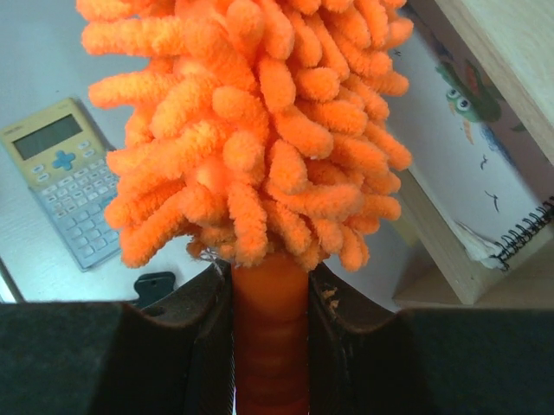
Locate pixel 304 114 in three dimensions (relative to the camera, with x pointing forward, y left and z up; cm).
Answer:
(8.7, -0.7, 2.5)

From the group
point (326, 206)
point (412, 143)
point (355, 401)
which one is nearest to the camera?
point (355, 401)

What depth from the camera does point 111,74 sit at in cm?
37.4

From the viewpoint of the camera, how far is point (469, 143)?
0.883 feet

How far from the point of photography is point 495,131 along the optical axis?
0.275 m

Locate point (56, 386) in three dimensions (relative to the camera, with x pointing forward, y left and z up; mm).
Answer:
(29, 19, -15)

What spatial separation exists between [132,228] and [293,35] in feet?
0.192

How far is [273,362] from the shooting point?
0.101 meters

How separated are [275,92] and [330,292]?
0.055 meters

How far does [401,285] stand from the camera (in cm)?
38.6

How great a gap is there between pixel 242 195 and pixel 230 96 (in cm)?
2.2

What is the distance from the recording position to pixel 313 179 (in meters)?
0.090

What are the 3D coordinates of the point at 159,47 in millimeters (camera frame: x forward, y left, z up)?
(75, 26, 36)

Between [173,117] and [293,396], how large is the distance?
8.6 centimetres

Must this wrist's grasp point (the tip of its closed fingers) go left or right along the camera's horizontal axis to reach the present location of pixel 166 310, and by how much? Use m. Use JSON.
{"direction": "left", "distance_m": 0.024}

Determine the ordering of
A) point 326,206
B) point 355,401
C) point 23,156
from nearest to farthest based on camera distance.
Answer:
1. point 355,401
2. point 326,206
3. point 23,156

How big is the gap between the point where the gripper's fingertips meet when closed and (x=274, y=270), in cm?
5.2

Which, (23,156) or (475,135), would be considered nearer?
(475,135)

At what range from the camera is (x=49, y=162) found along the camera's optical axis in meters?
0.330

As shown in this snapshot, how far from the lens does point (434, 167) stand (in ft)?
0.857

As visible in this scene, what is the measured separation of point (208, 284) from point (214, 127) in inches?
1.86

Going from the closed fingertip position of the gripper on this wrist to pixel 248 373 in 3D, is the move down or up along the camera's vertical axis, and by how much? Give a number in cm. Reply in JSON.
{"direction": "down", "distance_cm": 3.1}

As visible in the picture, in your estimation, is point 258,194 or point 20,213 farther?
point 20,213

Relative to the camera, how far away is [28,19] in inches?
14.54

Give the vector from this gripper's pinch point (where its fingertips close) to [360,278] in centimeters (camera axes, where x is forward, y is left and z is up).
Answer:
(22.9, -9.5, -5.7)

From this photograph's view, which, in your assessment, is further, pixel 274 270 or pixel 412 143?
pixel 412 143

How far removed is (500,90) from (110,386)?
189mm
